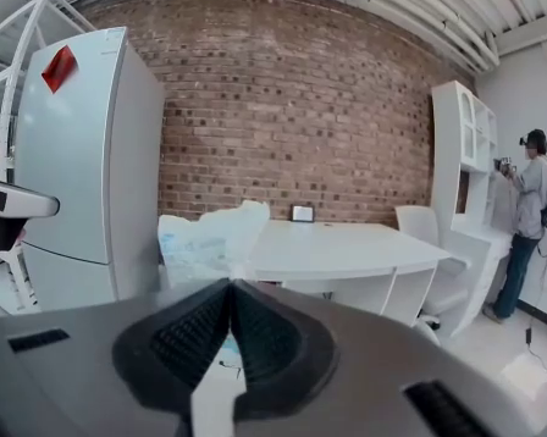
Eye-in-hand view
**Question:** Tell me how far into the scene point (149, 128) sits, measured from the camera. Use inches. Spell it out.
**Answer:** twenty-seven inches

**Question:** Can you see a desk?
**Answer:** yes

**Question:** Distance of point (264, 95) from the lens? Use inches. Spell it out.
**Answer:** thirty-nine inches

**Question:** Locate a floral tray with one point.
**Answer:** not visible

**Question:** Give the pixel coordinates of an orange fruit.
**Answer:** orange fruit not found

